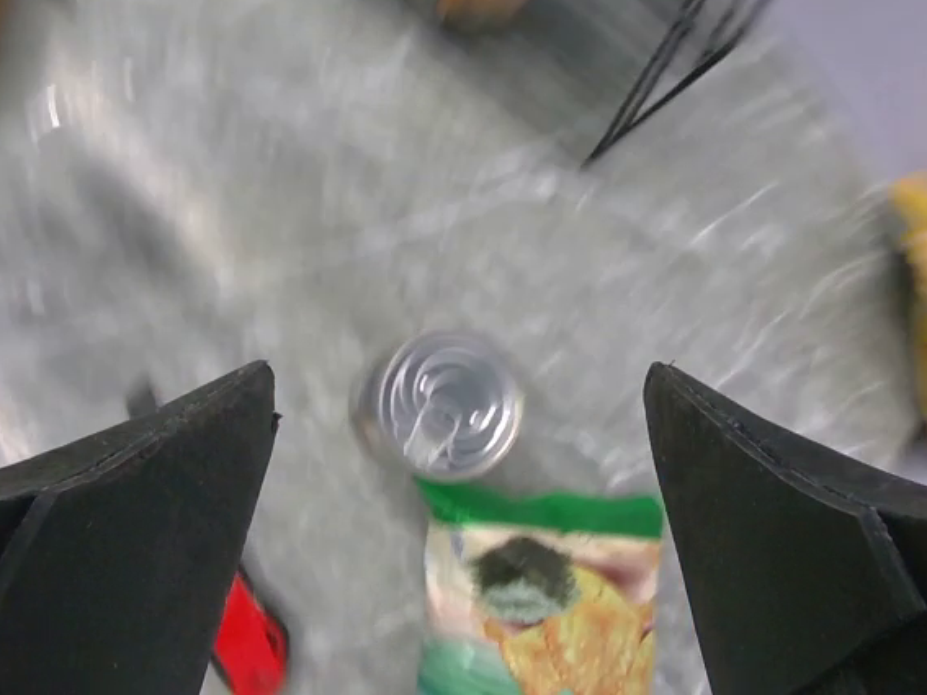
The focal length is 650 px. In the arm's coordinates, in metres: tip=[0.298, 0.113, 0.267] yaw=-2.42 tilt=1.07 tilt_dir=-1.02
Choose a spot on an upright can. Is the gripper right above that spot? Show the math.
Upright can: pixel (435, 403)
Spot straight below the gripper: (351, 398)
Error right in the image ≈ 0.031 m
Error up in the image ≈ -0.003 m
Image right, in the arm's axes = (cos(yaw), sin(yaw)) = (cos(-2.42), sin(-2.42)) = (-0.751, -0.661)
Image up, in the arm's axes = (-sin(yaw), cos(yaw)) = (0.661, -0.751)
Move = error right × image right + error up × image up = 0.031 × (-0.751, -0.661) + (-0.003) × (0.661, -0.751) = (-0.025, -0.018) m
New position = tip + move = (0.298, 0.113) + (-0.025, -0.018) = (0.273, 0.095) m
Length of the move = √((-0.025)² + (-0.018)²) = 0.031 m
Lined up (within 0.02 m)? 0.031 ≥ 0.02, so no
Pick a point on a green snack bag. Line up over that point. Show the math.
Green snack bag: pixel (543, 597)
Spot straight below the gripper: (351, 398)
Error right in the image ≈ 0.092 m
Error up in the image ≈ -0.103 m
Image right, in the arm's axes = (cos(yaw), sin(yaw)) = (cos(-2.42), sin(-2.42)) = (-0.751, -0.661)
Image up, in the arm's axes = (-sin(yaw), cos(yaw)) = (0.661, -0.751)
Move = error right × image right + error up × image up = 0.092 × (-0.751, -0.661) + (-0.103) × (0.661, -0.751) = (-0.137, 0.017) m
New position = tip + move = (0.298, 0.113) + (-0.137, 0.017) = (0.161, 0.130) m
Length of the move = √((-0.137)² + 0.017²) = 0.138 m
Lined up already (within 0.02 m)? 0.138 ≥ 0.02, so no
